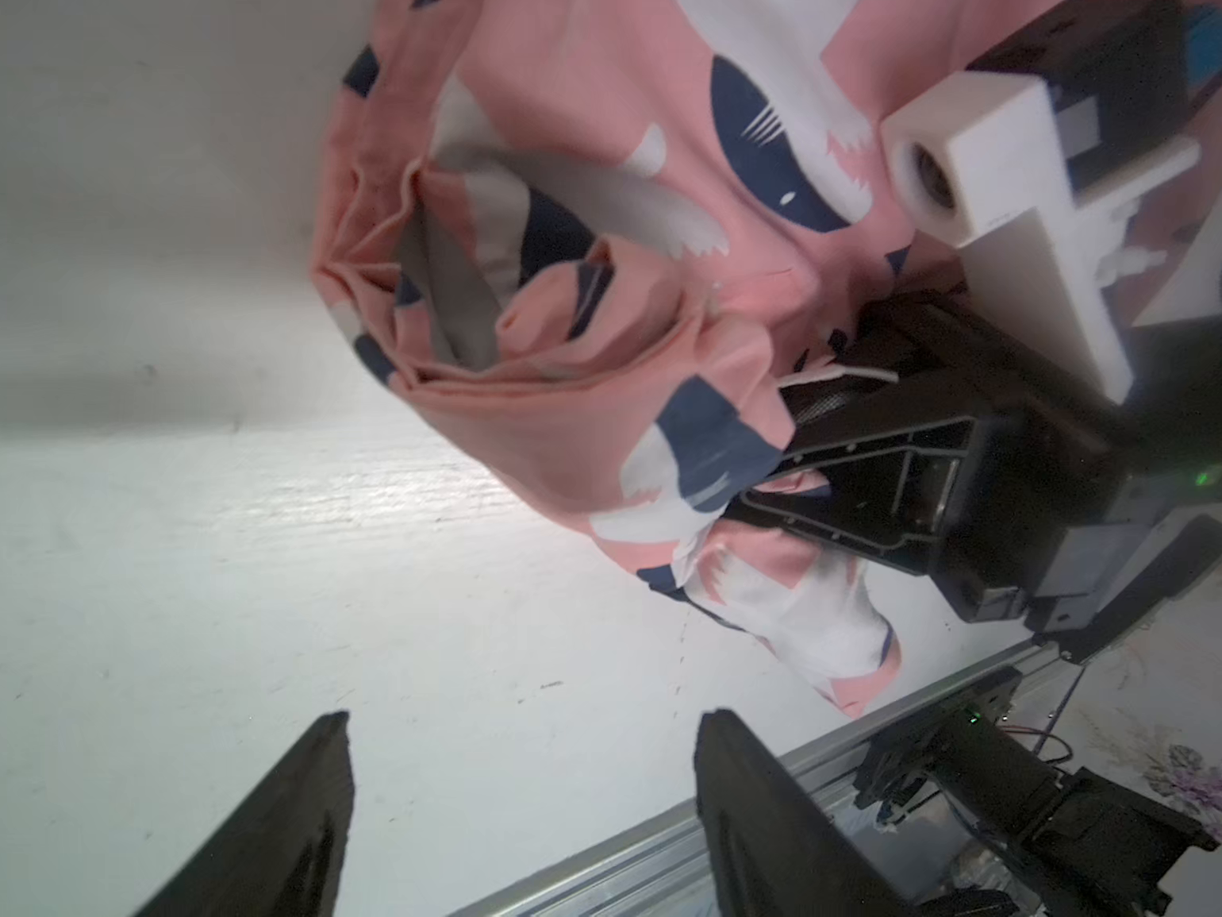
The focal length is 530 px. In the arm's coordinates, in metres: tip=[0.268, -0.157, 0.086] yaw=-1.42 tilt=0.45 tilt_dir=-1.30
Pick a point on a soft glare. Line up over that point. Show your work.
Soft glare: at (355, 493)
Spot straight below the gripper: (422, 515)
Error right in the picture ≈ -0.017 m
Error up in the picture ≈ 0.012 m
Picture right, in the arm's axes = (cos(yaw), sin(yaw)) = (cos(-1.42), sin(-1.42)) = (0.150, -0.989)
Picture up, in the arm's axes = (-sin(yaw), cos(yaw)) = (0.989, 0.150)
Move = error right × picture right + error up × picture up = -0.017 × (0.150, -0.989) + 0.012 × (0.989, 0.150) = (0.009, 0.019) m
New position = tip + move = (0.268, -0.157) + (0.009, 0.019) = (0.277, -0.138) m
Distance to move = √(0.009² + 0.019²) = 0.021 m
Lined up before moving (within 0.02 m)? 0.021 ≥ 0.02, so no
